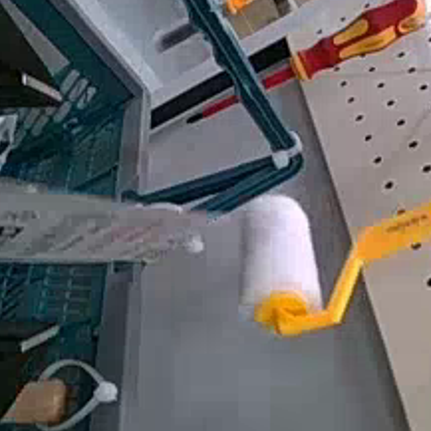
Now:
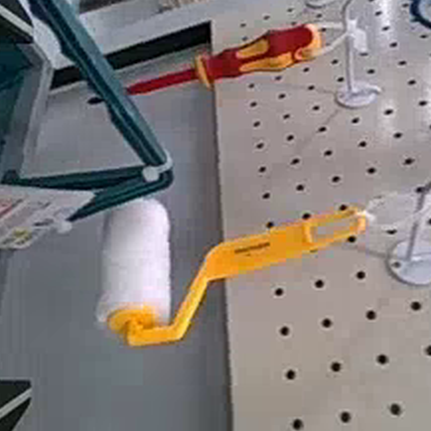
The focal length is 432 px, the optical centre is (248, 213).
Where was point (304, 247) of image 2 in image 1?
out of view
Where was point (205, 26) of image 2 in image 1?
[282, 42]
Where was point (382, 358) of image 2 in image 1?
out of view
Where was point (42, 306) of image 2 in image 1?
[165, 339]
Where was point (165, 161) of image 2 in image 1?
[295, 143]
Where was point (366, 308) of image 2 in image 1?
out of view
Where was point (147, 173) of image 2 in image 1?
[278, 159]
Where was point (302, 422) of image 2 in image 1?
out of view
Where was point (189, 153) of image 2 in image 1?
hidden
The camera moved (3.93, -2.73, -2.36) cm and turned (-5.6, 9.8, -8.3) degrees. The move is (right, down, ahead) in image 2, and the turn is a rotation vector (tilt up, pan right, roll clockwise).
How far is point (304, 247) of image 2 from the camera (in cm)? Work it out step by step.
In image 1: out of view, so can't triangulate
Depth ≈ 23.5 cm
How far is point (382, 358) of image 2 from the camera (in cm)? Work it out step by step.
In image 1: out of view, so can't triangulate
Depth ≈ 26.6 cm
